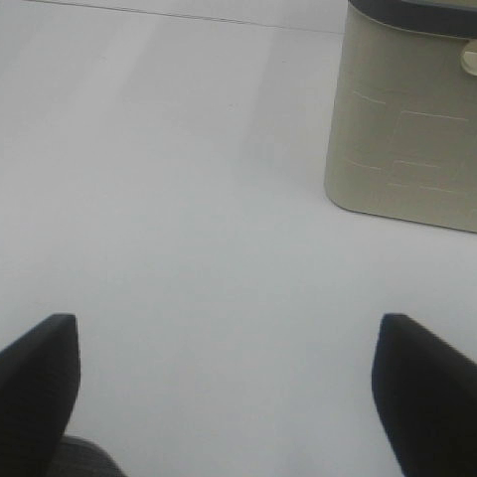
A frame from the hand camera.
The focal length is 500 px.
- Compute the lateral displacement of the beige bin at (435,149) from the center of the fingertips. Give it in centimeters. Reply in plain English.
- To be in line with the beige bin at (435,149), the fingertips should slide 17 centimeters to the right.
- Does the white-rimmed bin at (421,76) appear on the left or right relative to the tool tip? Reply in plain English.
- There isn't a white-rimmed bin in this view.
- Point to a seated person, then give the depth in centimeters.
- I don't see the seated person anywhere in the frame.
